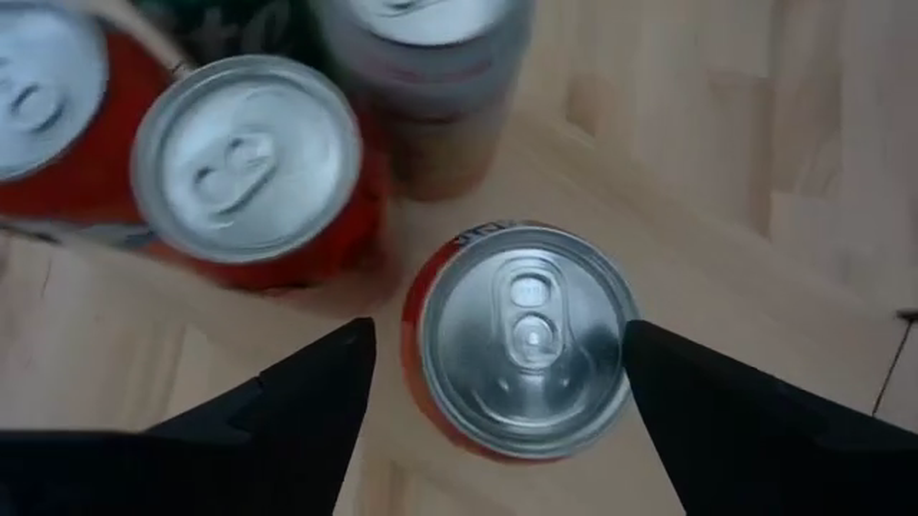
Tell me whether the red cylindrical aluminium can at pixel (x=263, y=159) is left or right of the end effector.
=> Left, as far as I can tell.
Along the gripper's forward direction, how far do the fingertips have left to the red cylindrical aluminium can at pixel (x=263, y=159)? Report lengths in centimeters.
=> About 2.4 cm, forward only.
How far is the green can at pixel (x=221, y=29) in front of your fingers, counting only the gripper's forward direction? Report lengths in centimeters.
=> Roughly 7.1 cm ahead of the tips.
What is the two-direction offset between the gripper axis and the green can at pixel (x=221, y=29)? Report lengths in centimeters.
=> It's 8.9 cm left and 7.6 cm up in the gripper's frame.
